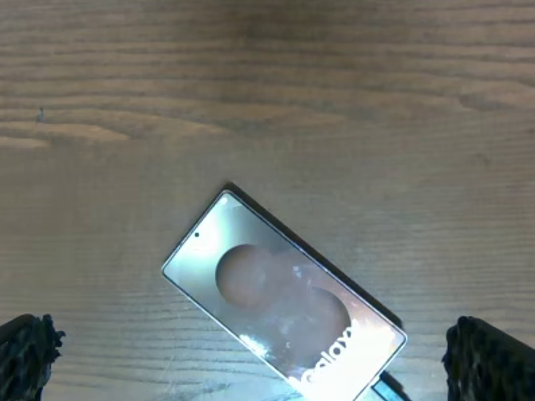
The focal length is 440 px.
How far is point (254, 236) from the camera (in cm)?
30.2
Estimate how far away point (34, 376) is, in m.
0.095
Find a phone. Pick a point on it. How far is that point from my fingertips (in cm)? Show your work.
Where the fingertips would meet: pixel (245, 343), depth ≈ 9.5 cm
Phone: pixel (296, 315), depth ≈ 30.1 cm
Ahead = object depth − fingertip depth = 30.1 − 9.5 = 20.6 cm
Right of the fingertips ≈ 3.3 cm
Down from the fingertips ≈ 5.3 cm
Total distance = √(ahead² + right² + down²) = √(20.6² + 3.3² + 5.3²) = 21.5 cm
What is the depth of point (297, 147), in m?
0.313
